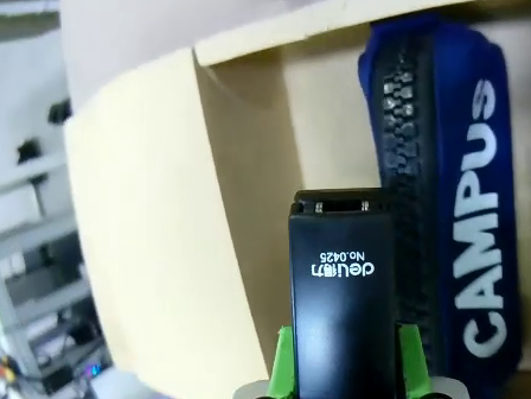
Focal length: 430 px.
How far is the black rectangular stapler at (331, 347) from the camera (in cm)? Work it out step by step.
Actual size ~ 2.7 cm
Opposite edges: (294, 348), (394, 347)
Apparent size = sqrt((394 - 294)**2 + (348 - 347)**2) = 100 px
Depth = focal length * actual size / apparent size = 430 * 2.7 / 100 = 11.6 cm
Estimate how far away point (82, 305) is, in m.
2.014
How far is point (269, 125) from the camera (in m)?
0.277
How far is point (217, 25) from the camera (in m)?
0.305
